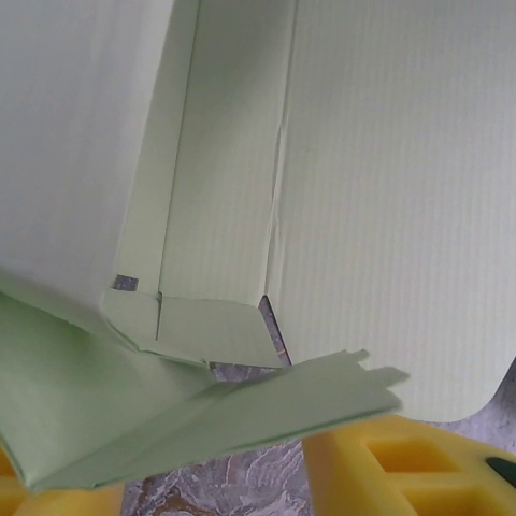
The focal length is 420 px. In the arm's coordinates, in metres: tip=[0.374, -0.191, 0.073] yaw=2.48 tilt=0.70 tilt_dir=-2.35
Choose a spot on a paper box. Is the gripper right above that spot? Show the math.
Paper box: at (332, 158)
Where the gripper would land: (200, 397)
Error right in the image ≈ 0.056 m
Error up in the image ≈ 0.096 m
Image right, in the arm's axes = (cos(yaw), sin(yaw)) = (cos(2.48), sin(2.48)) = (-0.789, 0.614)
Image up, in the arm's axes = (-sin(yaw), cos(yaw)) = (-0.614, -0.789)
Move = error right × image right + error up × image up = 0.056 × (-0.789, 0.614) + 0.096 × (-0.614, -0.789) = (-0.103, -0.041) m
Goal = tip + move = (0.374, -0.191) + (-0.103, -0.041) = (0.271, -0.232) m
Length of the move = √((-0.103)² + (-0.041)²) = 0.111 m
Lined up (within 0.02 m)? 0.111 ≥ 0.02, so no
